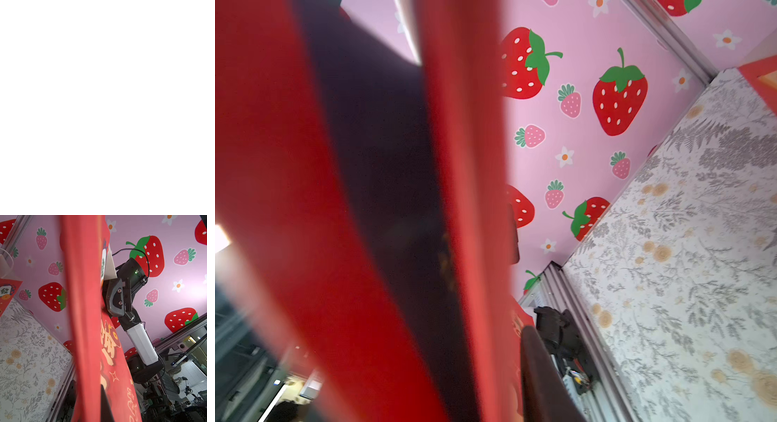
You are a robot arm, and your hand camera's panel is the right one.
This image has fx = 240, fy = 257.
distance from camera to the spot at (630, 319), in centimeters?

Depth: 55.0 cm.

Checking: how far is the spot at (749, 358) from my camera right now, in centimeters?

About 36.8 cm.

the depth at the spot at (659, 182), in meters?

Close to 0.663 m.

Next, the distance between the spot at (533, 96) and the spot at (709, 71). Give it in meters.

approx 0.506 m

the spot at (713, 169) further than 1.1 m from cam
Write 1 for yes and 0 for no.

0

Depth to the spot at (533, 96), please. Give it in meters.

Depth: 0.708 m.

